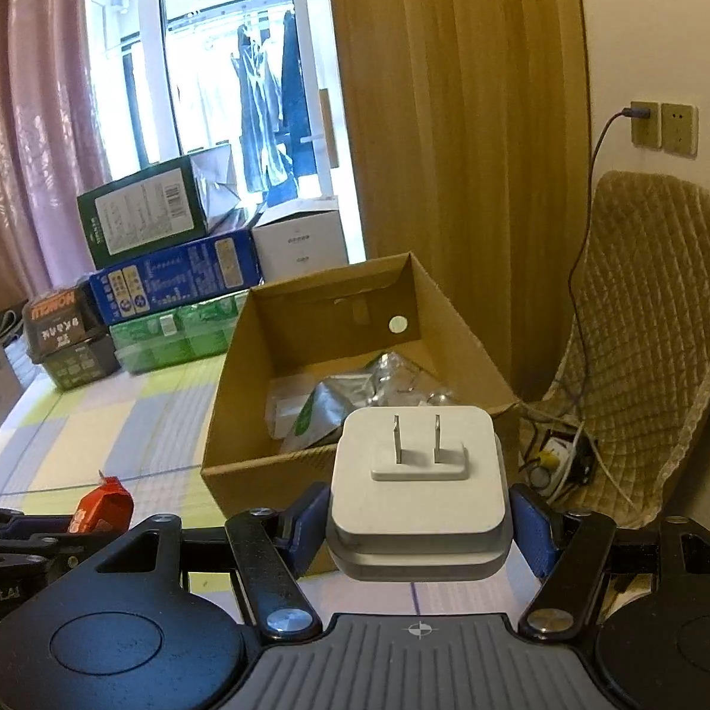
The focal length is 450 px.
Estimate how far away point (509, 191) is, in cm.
82.1
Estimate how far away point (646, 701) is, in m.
0.038
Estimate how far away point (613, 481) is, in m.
0.770
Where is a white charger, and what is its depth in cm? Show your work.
Location: (418, 492)
Opposite edges: (330, 494), (508, 492)
Apparent span = sqrt((508 - 330)^2 + (494 - 492)^2) = 178 px
True span ≈ 5.1 cm
Distance = focal length * true span / apparent span = 450 * 5.1 / 178 = 12.9 cm
